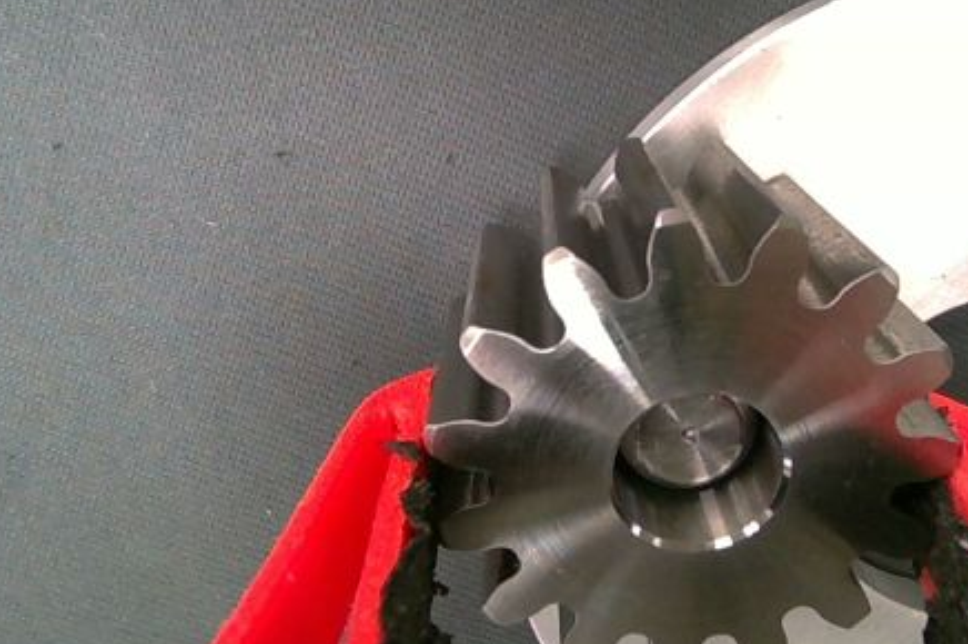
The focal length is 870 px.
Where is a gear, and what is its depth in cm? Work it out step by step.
Pixel: (687, 431)
Opposite edges: (459, 348), (900, 485)
Span in pixels = √((900 - 459)² + (485 - 348)²) = 462 px
True span ≈ 4.2 cm
Distance = focal length × true span / span in pixels = 870 × 4.2 / 462 = 7.9 cm
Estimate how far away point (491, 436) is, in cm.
7.6
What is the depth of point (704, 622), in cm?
8.3
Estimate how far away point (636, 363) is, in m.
0.074
